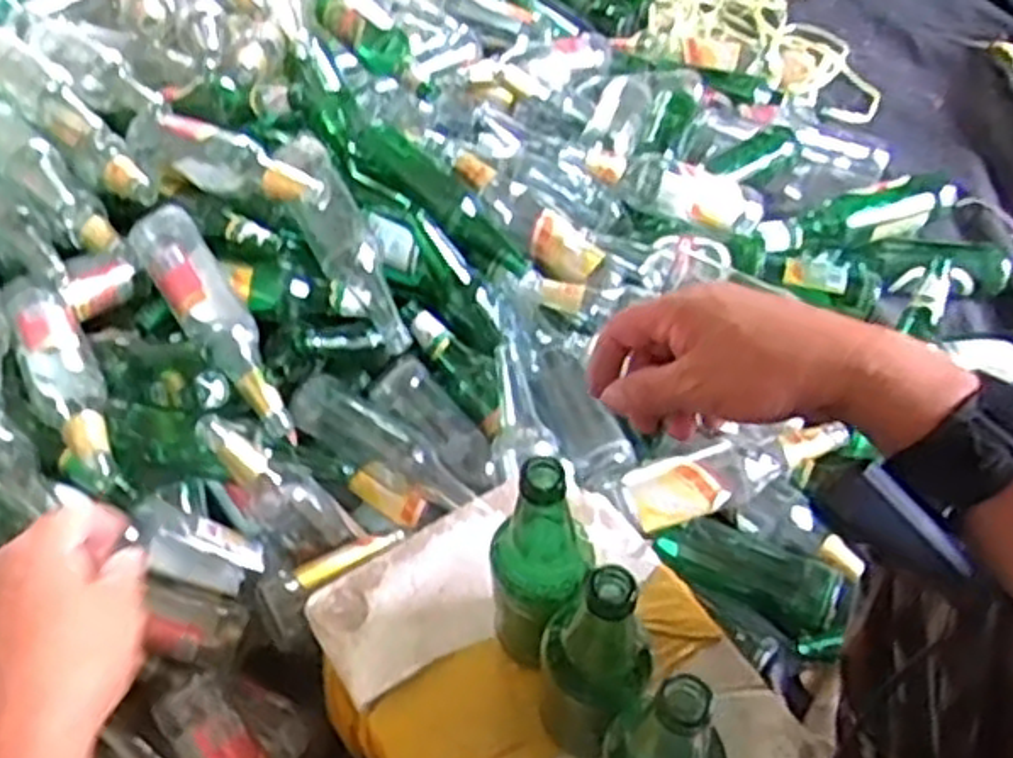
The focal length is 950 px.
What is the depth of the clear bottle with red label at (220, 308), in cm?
99.0
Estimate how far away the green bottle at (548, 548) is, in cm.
62.0
